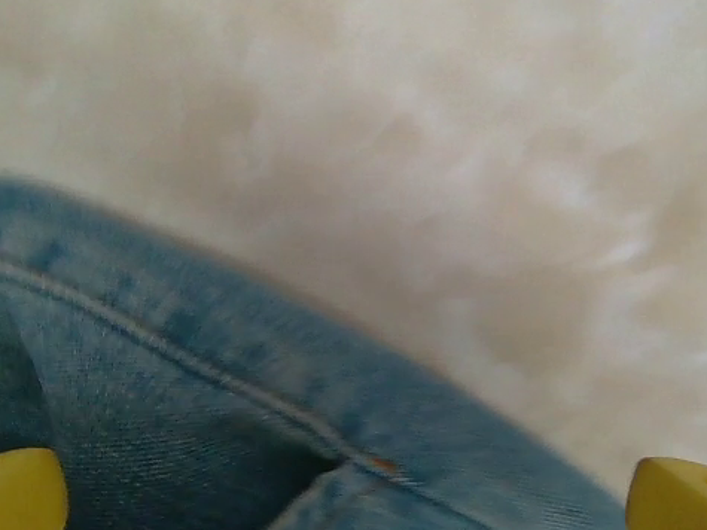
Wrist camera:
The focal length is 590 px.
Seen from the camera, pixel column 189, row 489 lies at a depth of 0.153 meters.
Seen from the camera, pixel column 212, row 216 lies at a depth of 0.162 meters.
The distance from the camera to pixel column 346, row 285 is 0.168 meters.
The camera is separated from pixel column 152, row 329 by 0.150 meters.
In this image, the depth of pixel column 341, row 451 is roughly 0.158 meters.
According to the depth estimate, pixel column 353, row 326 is 0.169 meters from the camera.
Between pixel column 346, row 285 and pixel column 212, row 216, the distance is 0.042 meters.
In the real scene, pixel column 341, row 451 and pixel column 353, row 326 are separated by 0.035 meters, point to point.
